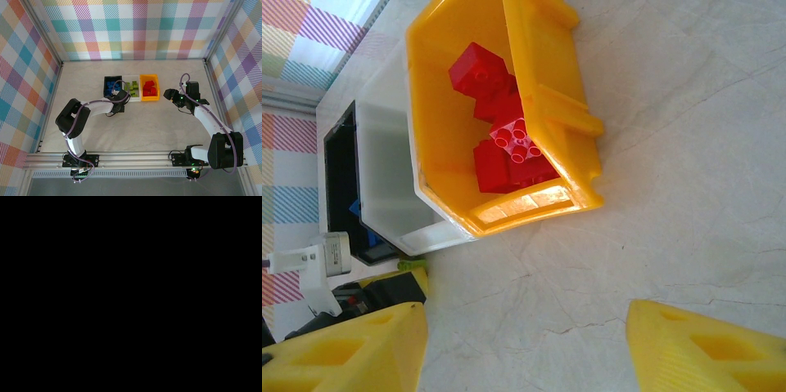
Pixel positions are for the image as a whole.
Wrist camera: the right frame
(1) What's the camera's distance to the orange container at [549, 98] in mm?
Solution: 180
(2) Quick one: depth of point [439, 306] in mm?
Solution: 367
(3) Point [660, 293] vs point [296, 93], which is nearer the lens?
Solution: point [660, 293]
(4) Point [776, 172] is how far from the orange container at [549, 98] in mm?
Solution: 121
